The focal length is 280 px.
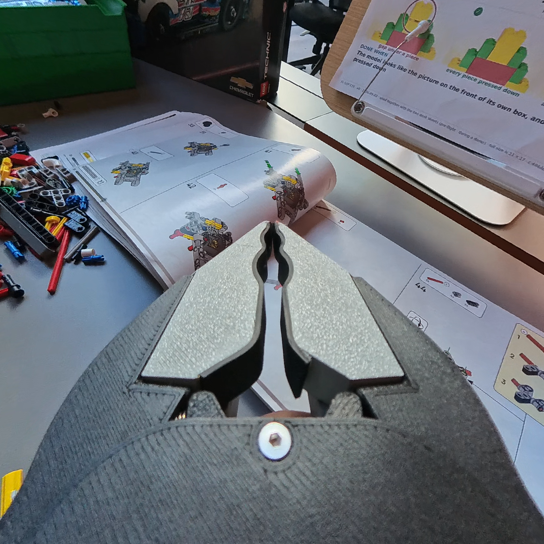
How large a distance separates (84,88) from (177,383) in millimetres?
496

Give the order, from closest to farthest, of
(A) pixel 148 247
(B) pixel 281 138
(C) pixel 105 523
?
(C) pixel 105 523
(A) pixel 148 247
(B) pixel 281 138

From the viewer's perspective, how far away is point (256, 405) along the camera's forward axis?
184mm

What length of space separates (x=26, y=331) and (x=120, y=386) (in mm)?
188

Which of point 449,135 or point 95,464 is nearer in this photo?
point 95,464

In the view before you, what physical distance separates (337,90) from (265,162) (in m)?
0.144

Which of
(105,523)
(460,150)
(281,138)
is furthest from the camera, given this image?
(281,138)

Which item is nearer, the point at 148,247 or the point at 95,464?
the point at 95,464

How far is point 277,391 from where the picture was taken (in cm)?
18.6

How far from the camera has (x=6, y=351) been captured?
0.187 meters

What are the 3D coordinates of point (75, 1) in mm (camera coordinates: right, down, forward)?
(-307, -421, 400)

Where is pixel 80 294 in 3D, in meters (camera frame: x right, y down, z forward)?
(-0.146, 0.016, 0.215)

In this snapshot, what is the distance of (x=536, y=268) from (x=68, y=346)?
0.423 metres

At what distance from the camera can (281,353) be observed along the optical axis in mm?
200

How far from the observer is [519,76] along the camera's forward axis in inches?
9.04

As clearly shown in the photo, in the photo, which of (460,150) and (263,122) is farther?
(263,122)

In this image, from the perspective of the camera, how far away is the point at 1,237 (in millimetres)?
236

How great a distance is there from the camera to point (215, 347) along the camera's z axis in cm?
7.3

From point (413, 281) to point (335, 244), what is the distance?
77 millimetres

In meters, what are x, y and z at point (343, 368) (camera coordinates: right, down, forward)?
(0.017, 0.023, 0.068)

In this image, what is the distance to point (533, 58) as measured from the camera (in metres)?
0.223

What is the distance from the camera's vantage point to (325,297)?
88mm
